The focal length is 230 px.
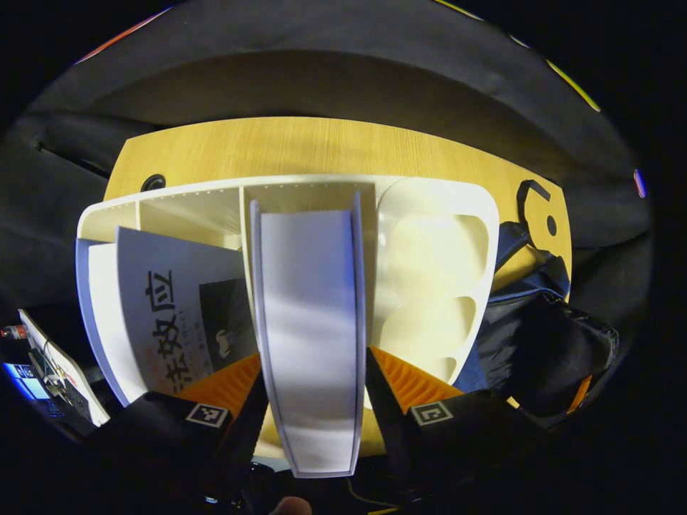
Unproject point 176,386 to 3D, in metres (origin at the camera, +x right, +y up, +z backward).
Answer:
(-0.080, -0.074, -0.072)

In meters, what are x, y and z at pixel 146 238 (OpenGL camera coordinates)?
(-0.081, 0.010, -0.068)

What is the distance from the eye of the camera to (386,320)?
0.461ft

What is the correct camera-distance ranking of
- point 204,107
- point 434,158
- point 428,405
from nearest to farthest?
point 428,405, point 204,107, point 434,158

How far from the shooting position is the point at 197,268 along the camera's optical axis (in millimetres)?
115

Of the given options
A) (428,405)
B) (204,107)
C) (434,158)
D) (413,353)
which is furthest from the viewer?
(434,158)

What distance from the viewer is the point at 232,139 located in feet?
0.90

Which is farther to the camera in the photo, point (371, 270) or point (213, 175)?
point (213, 175)

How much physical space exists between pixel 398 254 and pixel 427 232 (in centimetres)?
2.6

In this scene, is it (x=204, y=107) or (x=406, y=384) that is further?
(x=204, y=107)

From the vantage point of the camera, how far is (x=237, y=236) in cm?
26.4

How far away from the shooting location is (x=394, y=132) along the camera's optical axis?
32.0 cm

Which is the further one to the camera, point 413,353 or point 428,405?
point 413,353

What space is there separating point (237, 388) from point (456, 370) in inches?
7.22

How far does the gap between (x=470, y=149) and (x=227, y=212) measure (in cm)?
44.1

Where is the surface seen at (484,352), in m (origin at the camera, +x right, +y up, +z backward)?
(0.245, -0.178, -0.301)

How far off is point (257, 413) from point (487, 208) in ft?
0.64

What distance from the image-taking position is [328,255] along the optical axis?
0.09 metres

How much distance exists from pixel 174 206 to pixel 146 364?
118 mm

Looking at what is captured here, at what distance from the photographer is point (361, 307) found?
0.09 m

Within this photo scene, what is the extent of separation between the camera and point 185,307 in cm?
9.8

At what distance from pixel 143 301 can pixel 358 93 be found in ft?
1.11

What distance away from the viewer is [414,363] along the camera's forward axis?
0.16m
